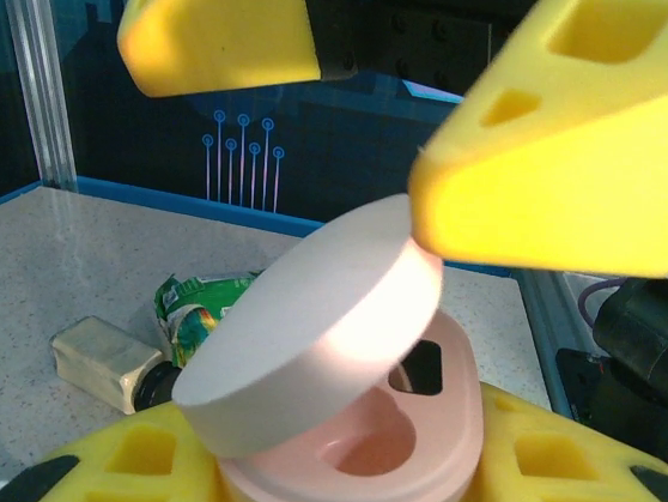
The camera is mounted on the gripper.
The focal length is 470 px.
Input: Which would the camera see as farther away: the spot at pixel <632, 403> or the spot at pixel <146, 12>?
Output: the spot at pixel <632, 403>
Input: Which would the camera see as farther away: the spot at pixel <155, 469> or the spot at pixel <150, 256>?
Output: the spot at pixel <150, 256>
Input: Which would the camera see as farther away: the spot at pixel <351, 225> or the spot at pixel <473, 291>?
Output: the spot at pixel <473, 291>
